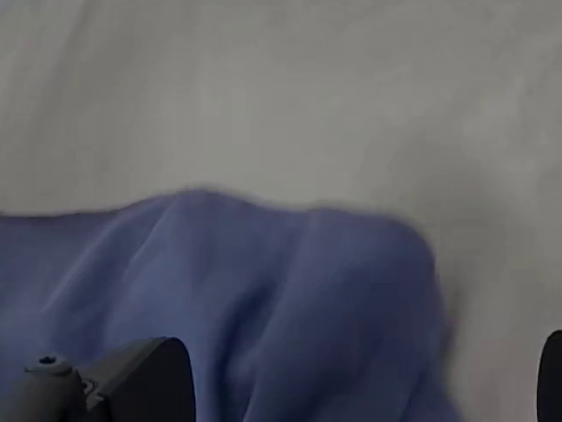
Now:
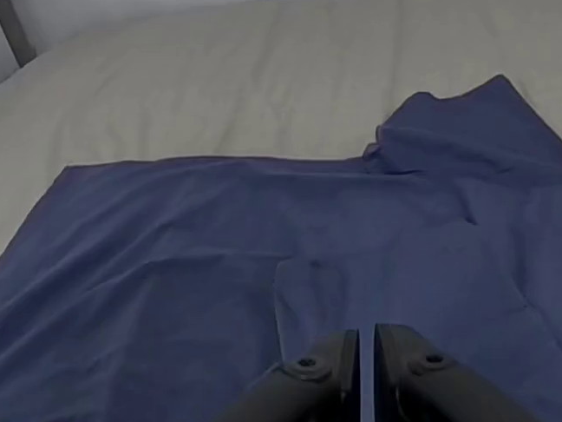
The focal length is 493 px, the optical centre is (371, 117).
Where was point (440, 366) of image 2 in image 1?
on the gripper
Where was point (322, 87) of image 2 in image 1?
out of view
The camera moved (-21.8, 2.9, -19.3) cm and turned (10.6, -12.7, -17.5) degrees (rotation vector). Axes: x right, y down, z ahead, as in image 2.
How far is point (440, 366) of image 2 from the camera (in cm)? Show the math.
In image 1: it moves with the camera, so can't triangulate
Depth ≈ 8.3 cm
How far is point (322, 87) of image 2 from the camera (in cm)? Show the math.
In image 1: out of view, so can't triangulate
Depth ≈ 67.0 cm
